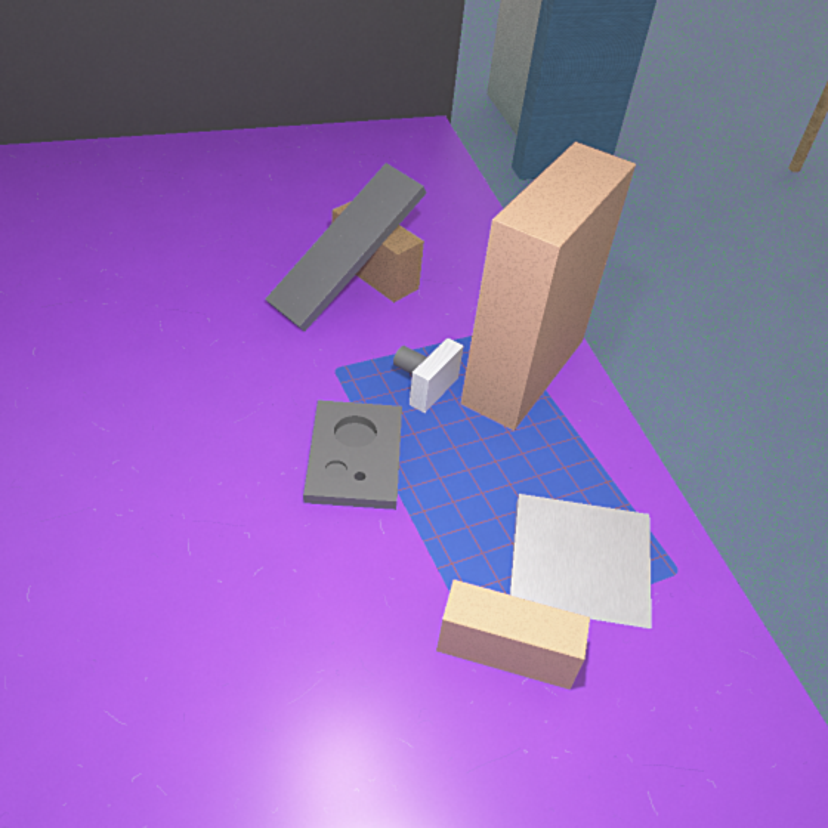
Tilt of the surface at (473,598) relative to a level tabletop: 0°
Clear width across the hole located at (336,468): 0.9 in
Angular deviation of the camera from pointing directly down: 44°
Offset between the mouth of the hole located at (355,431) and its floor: 0.5 in
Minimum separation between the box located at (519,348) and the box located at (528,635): 9.6 in
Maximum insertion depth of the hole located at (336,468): 0.2 in
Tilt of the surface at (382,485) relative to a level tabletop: 0°
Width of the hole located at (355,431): 1.8 in
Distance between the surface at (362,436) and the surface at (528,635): 11.9 in
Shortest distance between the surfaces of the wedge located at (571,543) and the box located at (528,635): 1.0 in
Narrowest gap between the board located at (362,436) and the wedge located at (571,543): 4.7 in
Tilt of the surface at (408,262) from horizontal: 90°
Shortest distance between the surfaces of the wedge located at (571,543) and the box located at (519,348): 4.1 in
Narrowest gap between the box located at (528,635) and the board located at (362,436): 4.9 in
